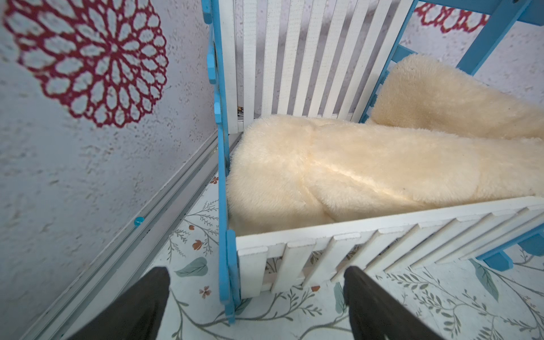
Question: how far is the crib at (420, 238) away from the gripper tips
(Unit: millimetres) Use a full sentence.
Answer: The distance separating the crib at (420, 238) from the fingertips is 131 mm.

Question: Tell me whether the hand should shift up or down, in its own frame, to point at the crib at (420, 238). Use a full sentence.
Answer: To aim directly at the crib at (420, 238), the end effector must shift, in its own frame, down.

